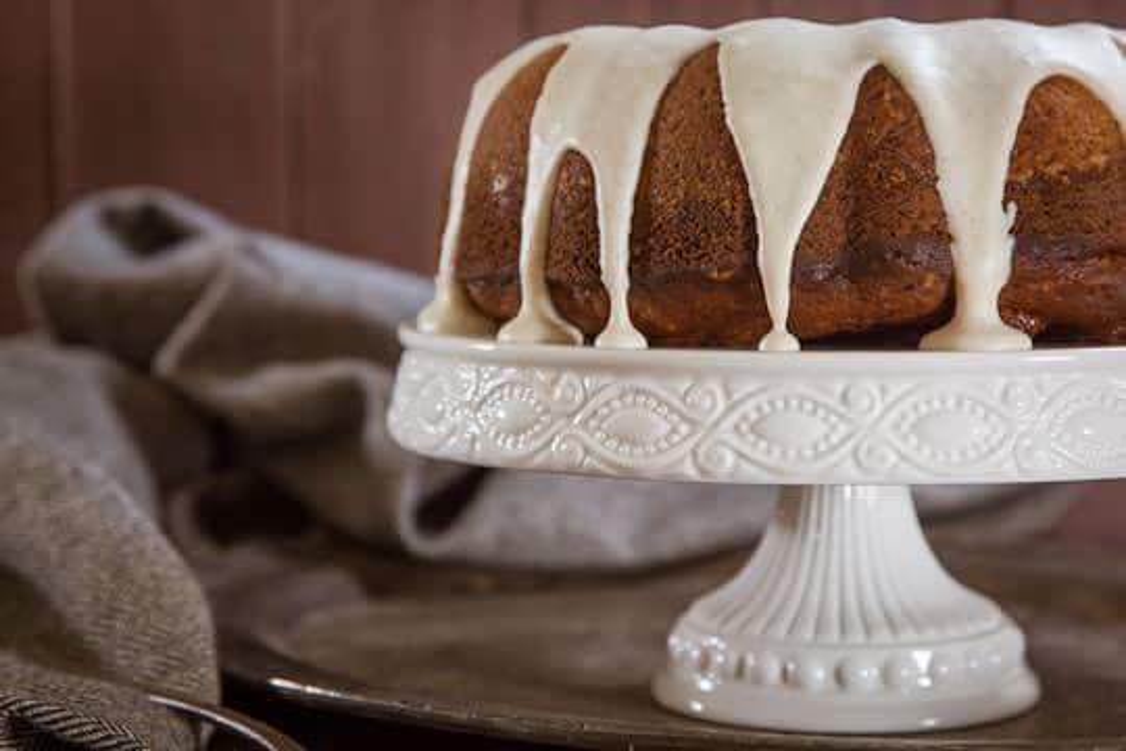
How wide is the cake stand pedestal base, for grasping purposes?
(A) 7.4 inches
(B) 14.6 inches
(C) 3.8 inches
(C)
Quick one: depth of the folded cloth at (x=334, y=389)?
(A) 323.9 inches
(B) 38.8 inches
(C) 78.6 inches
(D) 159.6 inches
(B)
